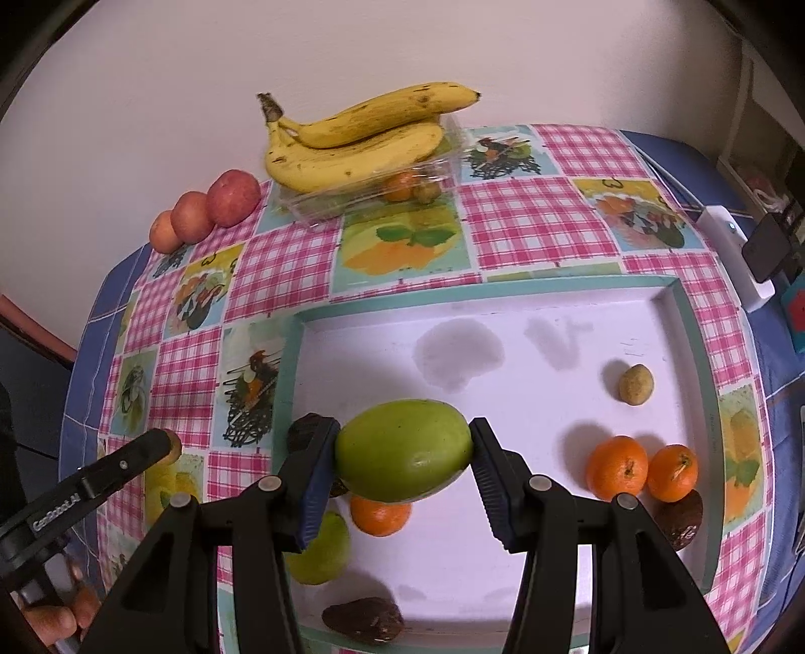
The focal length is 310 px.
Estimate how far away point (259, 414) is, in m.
0.227
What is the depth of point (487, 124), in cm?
31.3
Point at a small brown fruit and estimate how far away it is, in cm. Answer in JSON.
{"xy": [635, 385], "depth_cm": 14.5}
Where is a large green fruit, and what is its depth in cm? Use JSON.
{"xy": [404, 451], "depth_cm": 9.7}
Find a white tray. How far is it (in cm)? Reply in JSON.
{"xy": [503, 297], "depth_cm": 19.4}
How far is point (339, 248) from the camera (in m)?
0.270
